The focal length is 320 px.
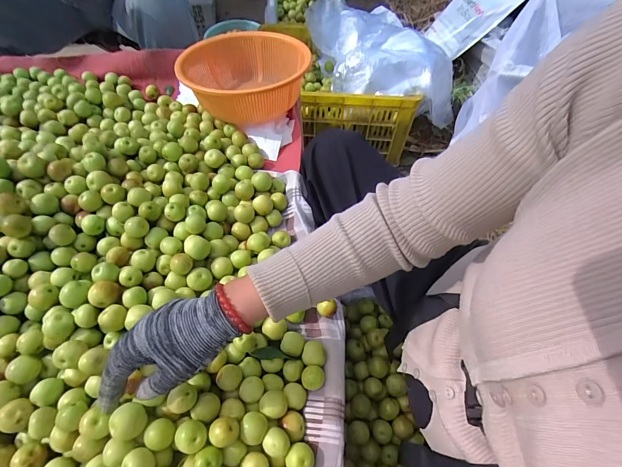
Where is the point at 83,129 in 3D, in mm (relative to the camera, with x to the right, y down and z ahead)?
(-474, -218, 677)

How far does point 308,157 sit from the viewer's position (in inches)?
20.80

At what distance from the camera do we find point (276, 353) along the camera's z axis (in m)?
0.441

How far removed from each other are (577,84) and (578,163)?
4.2 centimetres

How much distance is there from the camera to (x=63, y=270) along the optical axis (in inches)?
19.13

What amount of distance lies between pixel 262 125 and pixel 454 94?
3.268 ft

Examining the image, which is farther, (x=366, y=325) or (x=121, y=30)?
(x=121, y=30)

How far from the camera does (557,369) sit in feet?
0.582

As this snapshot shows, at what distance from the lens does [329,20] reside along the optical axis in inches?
39.75

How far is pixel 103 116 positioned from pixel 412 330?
2.612 ft

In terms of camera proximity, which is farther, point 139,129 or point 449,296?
point 139,129

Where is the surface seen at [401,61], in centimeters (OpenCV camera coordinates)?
(25.9, -49.1, 92.5)

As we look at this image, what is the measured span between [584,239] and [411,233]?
147 millimetres

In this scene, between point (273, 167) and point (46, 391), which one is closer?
point (46, 391)

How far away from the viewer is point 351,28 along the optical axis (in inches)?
40.37

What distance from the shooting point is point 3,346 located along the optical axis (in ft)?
1.418

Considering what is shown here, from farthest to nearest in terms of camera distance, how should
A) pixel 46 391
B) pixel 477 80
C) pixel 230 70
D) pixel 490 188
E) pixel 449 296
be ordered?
pixel 477 80, pixel 230 70, pixel 46 391, pixel 449 296, pixel 490 188

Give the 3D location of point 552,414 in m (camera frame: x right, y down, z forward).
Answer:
(0.133, 0.100, 0.178)

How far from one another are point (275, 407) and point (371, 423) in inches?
9.52

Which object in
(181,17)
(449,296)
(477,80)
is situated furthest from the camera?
(477,80)

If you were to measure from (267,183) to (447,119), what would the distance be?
88.7cm

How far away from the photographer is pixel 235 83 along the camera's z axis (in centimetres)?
83.7

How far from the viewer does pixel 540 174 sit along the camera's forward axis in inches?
8.23
